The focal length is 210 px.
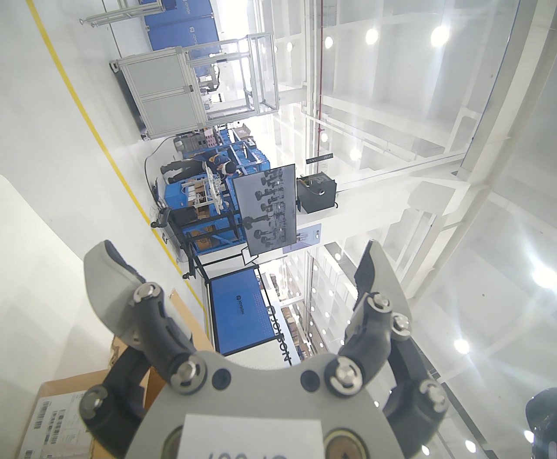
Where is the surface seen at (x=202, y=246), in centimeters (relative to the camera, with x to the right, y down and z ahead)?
(-106.7, 22.5, 347.7)

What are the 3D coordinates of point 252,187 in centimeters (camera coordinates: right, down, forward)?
(-14.0, -46.3, 212.9)

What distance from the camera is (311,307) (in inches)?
314.99

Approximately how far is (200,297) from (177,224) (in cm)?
133.2

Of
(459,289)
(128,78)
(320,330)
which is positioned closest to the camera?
(128,78)

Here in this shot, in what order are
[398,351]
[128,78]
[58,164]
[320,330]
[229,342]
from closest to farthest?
1. [398,351]
2. [58,164]
3. [128,78]
4. [229,342]
5. [320,330]

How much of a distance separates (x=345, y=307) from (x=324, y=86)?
613.8 cm

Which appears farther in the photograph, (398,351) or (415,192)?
(415,192)

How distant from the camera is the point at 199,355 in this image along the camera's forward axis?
0.07m

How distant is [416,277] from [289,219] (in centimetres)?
410.4

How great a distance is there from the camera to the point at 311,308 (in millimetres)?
8034

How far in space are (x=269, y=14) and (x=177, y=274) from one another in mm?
7054

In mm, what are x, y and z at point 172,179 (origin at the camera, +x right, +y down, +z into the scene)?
(-1508, -868, 3312)

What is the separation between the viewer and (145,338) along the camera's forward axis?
8.0cm

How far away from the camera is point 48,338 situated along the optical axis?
323mm

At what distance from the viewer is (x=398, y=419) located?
65mm

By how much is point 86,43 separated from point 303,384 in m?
2.87

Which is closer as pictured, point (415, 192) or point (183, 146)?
point (415, 192)

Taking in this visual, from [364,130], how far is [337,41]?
1.93 metres

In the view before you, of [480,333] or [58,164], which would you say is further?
[480,333]

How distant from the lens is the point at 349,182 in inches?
149.94

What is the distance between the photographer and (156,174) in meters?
2.95

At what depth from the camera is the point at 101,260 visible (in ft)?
0.34
